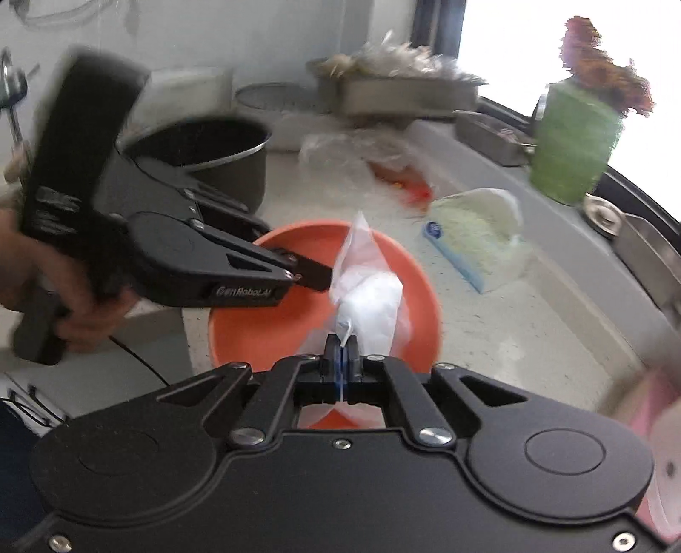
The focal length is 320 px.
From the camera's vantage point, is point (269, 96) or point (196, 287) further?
point (269, 96)

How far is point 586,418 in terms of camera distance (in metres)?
0.052

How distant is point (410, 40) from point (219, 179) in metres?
0.629

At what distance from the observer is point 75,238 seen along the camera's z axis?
9.1 centimetres

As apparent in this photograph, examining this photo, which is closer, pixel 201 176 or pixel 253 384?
pixel 253 384

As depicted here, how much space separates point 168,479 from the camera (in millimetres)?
40

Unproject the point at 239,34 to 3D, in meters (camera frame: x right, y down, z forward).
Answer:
(-0.251, -0.581, 0.579)

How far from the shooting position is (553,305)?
0.351 m

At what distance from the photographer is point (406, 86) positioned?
1.524 feet

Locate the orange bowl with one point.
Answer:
(251, 332)

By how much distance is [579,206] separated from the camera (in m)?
0.357

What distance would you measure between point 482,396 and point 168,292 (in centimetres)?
10.9

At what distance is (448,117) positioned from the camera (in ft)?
1.763

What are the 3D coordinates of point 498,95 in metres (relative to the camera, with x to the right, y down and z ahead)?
(0.351, -0.402, 0.576)

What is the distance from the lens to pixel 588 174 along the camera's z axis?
304 mm

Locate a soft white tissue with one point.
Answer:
(375, 302)

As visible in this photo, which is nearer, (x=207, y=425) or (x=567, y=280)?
(x=207, y=425)

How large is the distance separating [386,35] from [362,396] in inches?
30.05

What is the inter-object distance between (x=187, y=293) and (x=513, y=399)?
0.370ft
